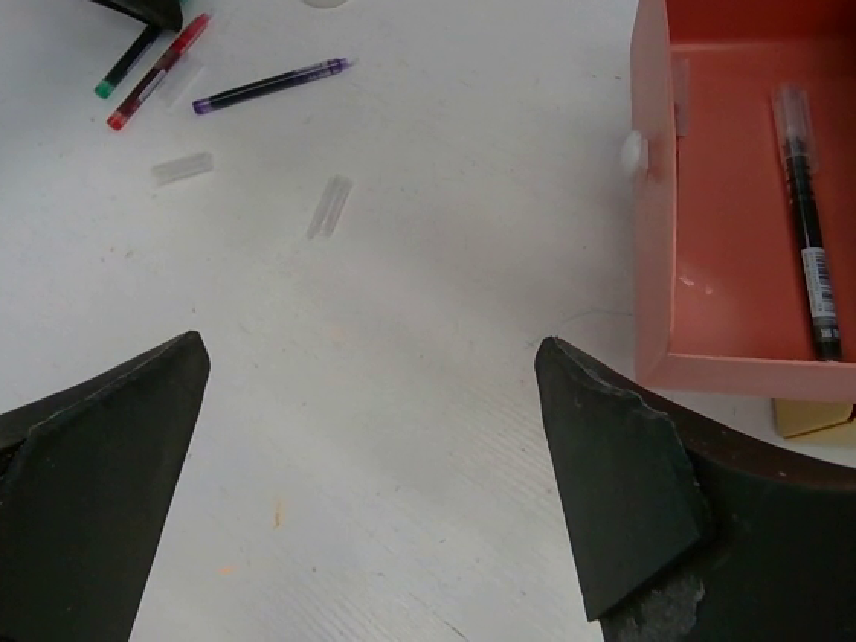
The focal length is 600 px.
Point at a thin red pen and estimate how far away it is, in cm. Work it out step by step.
Location: (200, 23)
Edge pixels: (111, 127), (207, 14)
Size in the image = sqrt((207 - 111)**2 + (127 - 14)**2) = 148 px
True size ~ 11.6 cm
Depth = focal length * true size / size in the image = 600 * 11.6 / 148 = 47.0 cm
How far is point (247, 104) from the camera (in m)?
0.429
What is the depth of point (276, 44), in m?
0.446
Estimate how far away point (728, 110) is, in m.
0.282
